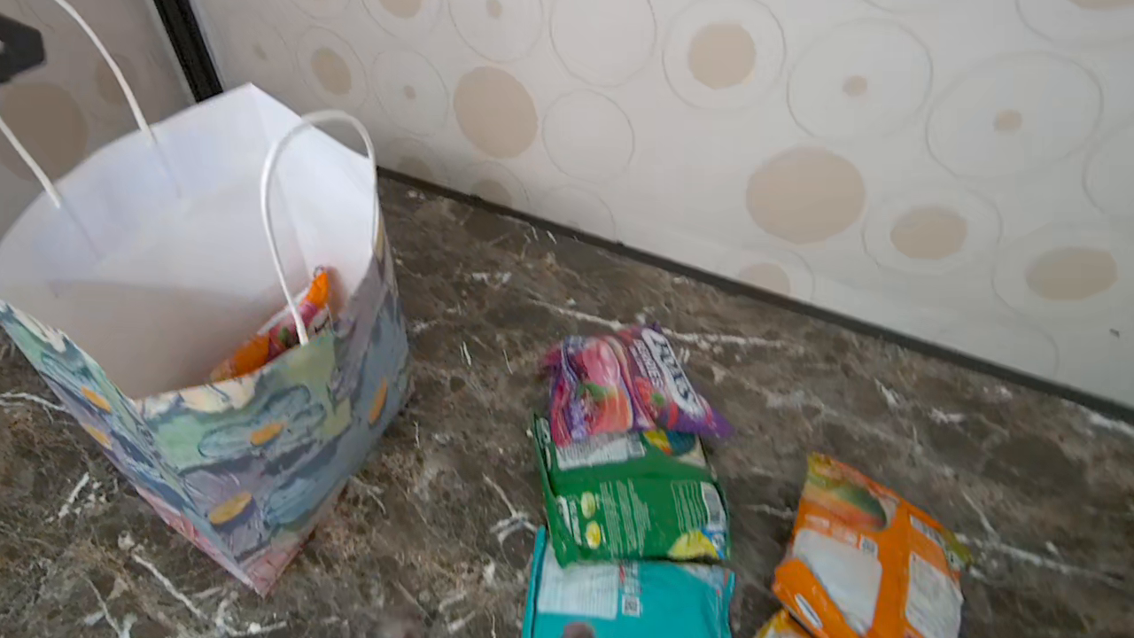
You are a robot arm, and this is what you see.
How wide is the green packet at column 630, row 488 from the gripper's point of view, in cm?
9.5cm
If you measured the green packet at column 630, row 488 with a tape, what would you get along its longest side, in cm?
13.8cm
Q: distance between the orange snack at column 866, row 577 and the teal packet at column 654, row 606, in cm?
15.2cm
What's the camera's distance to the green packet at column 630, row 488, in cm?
47.4cm
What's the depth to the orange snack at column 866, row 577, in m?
0.421m
